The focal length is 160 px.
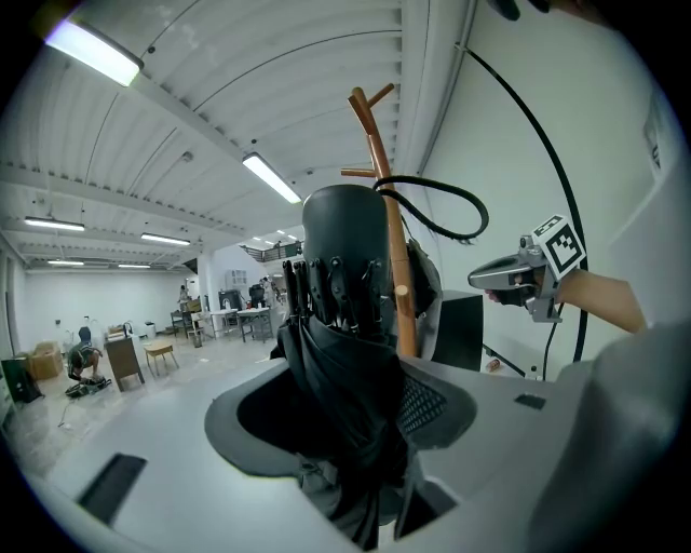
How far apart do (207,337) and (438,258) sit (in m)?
5.783

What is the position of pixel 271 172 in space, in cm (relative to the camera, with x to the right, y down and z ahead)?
(-81.7, -118.7, 158.0)

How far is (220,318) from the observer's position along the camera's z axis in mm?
3971

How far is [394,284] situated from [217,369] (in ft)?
10.803

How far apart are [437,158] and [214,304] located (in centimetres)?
564.9

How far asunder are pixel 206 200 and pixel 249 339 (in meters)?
3.259

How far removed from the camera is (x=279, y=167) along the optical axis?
196.0 centimetres

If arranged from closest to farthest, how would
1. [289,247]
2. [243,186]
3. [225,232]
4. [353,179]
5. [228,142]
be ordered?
1. [228,142]
2. [243,186]
3. [353,179]
4. [225,232]
5. [289,247]

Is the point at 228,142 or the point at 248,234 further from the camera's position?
the point at 248,234

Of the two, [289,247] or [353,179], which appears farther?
[289,247]

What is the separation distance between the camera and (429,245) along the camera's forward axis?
204.6 centimetres

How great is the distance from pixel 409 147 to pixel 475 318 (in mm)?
1931

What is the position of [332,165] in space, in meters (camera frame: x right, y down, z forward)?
(-0.170, -1.643, 2.139)

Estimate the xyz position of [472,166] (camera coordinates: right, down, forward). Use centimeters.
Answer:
(100.5, -85.8, 93.0)

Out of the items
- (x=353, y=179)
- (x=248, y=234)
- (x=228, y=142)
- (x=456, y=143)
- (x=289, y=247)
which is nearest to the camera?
(x=456, y=143)

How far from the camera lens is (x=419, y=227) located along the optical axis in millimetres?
2072

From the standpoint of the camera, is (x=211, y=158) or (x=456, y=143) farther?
(x=211, y=158)

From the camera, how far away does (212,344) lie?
10.918 ft

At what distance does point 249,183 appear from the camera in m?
2.141

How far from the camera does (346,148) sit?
5.973ft

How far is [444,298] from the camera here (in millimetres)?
719

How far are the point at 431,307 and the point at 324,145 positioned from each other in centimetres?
225.0

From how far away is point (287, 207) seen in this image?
3214mm
